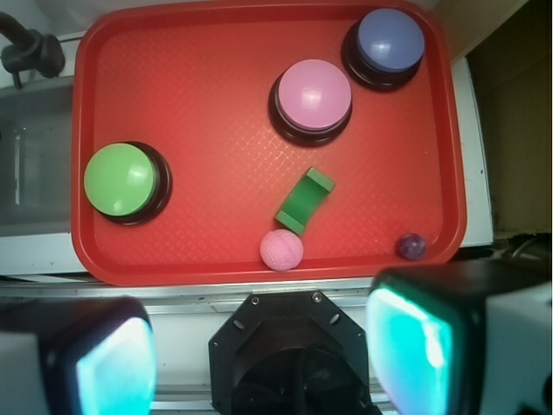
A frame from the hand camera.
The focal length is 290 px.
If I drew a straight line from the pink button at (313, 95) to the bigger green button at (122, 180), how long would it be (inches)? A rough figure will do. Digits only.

8

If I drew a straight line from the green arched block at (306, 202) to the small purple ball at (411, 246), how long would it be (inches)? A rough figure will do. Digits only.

4

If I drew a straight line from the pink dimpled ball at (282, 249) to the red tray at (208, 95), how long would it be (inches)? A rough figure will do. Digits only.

7

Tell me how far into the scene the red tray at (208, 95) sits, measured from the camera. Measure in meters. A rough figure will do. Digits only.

0.31

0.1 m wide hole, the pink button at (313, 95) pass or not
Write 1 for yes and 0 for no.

1

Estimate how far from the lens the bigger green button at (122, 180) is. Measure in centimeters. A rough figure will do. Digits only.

26

